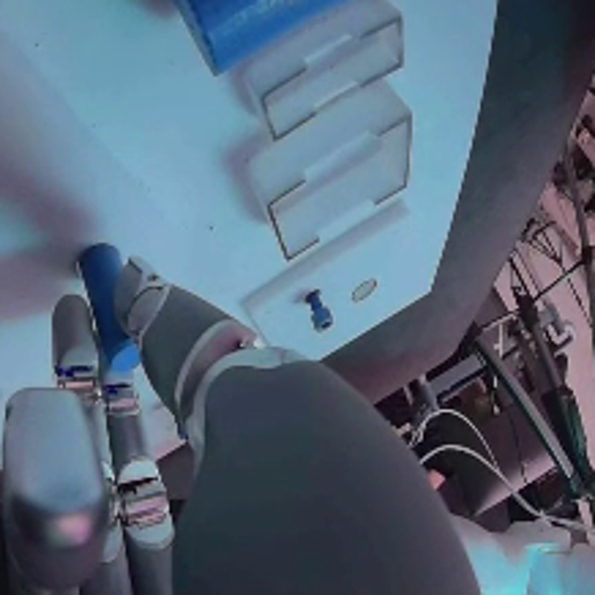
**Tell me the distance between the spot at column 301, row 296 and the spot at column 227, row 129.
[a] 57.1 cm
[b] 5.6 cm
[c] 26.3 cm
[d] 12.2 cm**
[d] 12.2 cm

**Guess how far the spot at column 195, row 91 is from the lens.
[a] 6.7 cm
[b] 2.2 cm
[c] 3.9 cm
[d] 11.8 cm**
[d] 11.8 cm

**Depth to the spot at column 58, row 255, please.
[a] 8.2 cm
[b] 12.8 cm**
[b] 12.8 cm

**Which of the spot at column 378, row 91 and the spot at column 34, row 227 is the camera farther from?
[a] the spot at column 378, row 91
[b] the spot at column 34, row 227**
[a] the spot at column 378, row 91

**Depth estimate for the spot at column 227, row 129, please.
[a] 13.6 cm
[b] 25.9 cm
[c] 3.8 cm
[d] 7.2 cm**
[a] 13.6 cm

